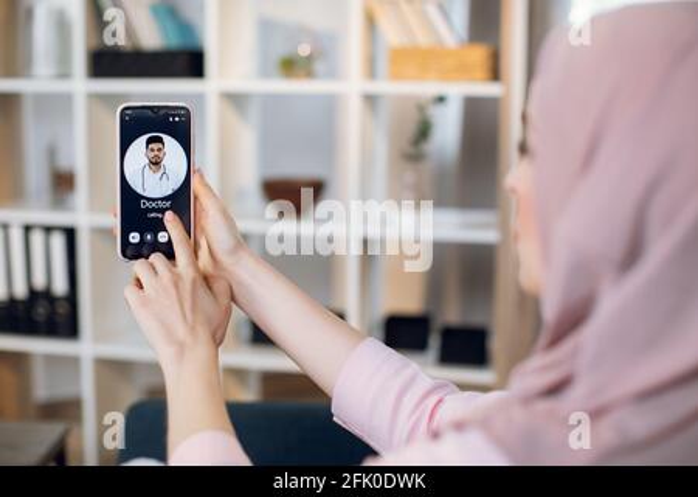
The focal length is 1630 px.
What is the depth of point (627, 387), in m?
1.870
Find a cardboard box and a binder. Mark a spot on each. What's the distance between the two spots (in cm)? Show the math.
Cardboard box: pixel (444, 64), depth ≈ 400.8 cm
Binder: pixel (19, 281), depth ≈ 431.5 cm
Offset across the image ≈ 123.2 cm
Depth offset = 431.5 − 400.8 = 30.7 cm
Distance = √(offset across the image² + depth offset²) = √(123.2² + 30.7²) = 127.0 cm
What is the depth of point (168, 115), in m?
2.199
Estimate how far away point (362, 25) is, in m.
4.024
